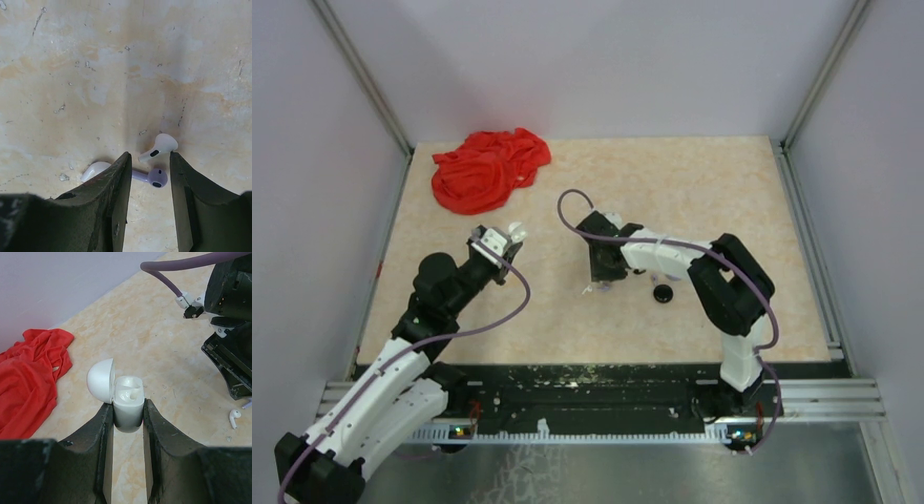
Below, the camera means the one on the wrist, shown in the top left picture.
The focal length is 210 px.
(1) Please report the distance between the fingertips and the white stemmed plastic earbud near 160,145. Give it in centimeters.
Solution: 1.1 cm
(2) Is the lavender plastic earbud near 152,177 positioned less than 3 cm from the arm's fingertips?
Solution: yep
